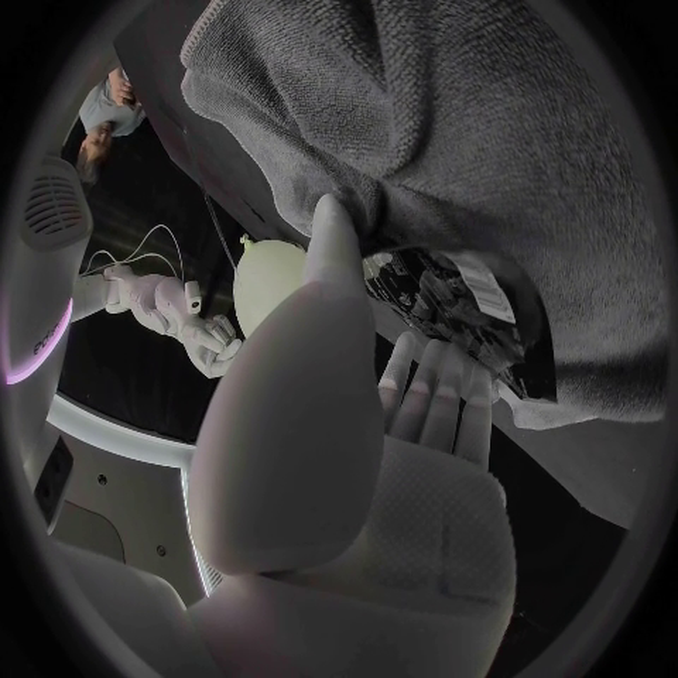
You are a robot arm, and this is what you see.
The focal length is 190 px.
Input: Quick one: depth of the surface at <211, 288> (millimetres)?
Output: 1031 mm
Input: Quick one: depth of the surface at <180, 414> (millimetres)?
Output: 1260 mm
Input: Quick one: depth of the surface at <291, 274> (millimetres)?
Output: 265 mm
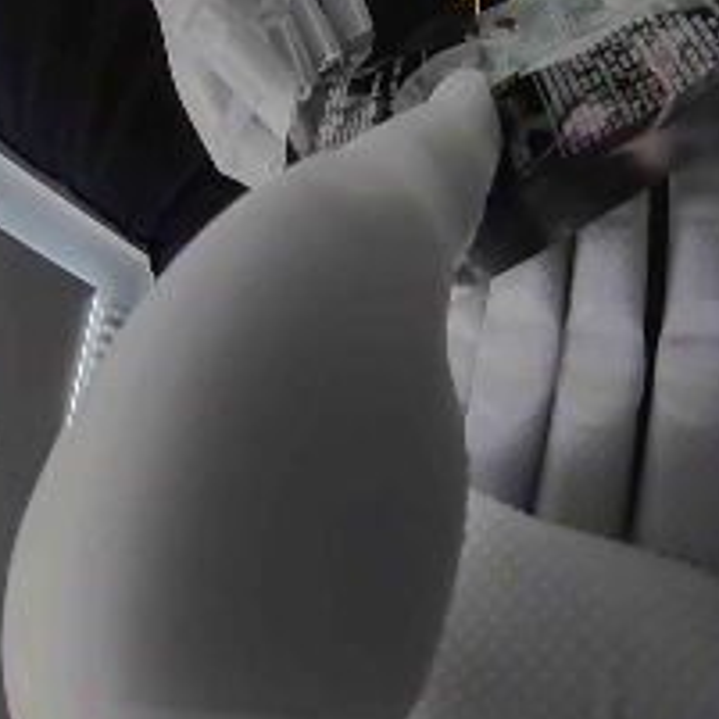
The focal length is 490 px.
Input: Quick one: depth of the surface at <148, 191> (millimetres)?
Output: 1605 mm
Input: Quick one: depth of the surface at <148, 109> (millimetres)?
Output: 1353 mm
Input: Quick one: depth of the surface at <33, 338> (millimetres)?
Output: 1360 mm
